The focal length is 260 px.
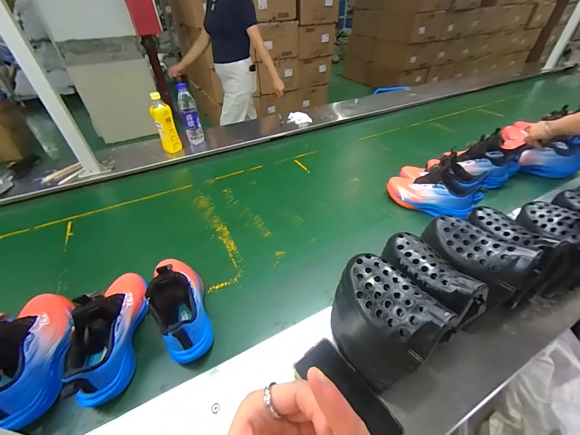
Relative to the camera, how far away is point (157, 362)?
1.499 ft

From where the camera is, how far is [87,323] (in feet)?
1.349

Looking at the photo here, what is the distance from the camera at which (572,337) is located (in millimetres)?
791

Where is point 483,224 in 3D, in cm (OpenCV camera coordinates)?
(36.0, 1.2, 47.9)

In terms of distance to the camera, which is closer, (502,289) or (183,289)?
(502,289)

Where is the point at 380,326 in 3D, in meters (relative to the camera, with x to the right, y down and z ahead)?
(0.113, 0.135, 0.320)

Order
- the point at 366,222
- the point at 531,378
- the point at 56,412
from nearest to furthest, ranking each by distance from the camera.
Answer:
the point at 56,412, the point at 531,378, the point at 366,222

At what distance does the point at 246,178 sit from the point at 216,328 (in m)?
0.537

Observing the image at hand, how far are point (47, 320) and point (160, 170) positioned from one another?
647mm

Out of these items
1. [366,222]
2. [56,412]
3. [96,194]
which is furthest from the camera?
[96,194]

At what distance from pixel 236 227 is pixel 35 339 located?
435mm

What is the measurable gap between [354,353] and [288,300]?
7.86 inches

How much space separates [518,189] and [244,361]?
98.2cm

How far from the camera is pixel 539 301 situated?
50.6cm

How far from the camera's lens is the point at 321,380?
14.4cm

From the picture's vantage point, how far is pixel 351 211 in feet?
2.528

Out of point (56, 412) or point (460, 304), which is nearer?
point (460, 304)

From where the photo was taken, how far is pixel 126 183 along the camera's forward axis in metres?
0.918

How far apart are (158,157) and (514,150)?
1282 mm

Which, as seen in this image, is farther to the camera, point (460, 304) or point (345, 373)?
point (345, 373)

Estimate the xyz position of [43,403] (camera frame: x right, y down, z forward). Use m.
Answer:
(-0.384, 0.290, 0.401)

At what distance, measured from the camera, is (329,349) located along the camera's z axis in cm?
41.0

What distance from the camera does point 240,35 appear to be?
5.683ft
